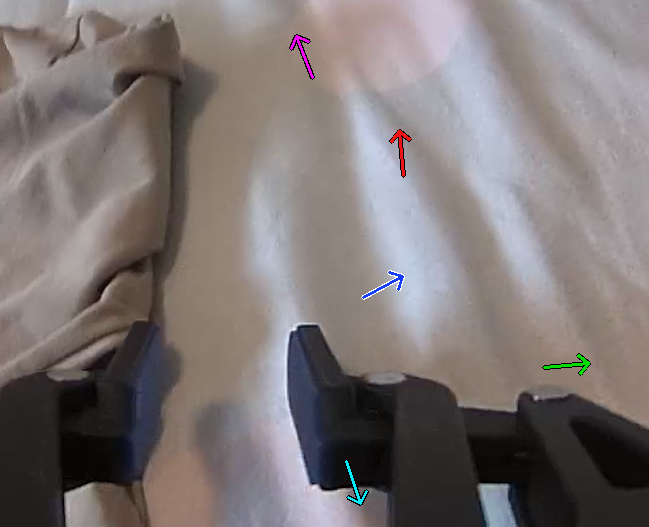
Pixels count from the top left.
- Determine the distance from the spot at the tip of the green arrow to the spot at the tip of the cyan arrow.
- 5.6 cm
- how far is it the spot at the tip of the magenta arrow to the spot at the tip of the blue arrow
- 10.7 cm
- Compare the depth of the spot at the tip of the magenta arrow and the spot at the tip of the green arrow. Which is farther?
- the spot at the tip of the magenta arrow
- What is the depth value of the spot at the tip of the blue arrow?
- 18.0 cm
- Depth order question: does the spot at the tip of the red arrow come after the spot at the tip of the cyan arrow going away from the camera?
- yes
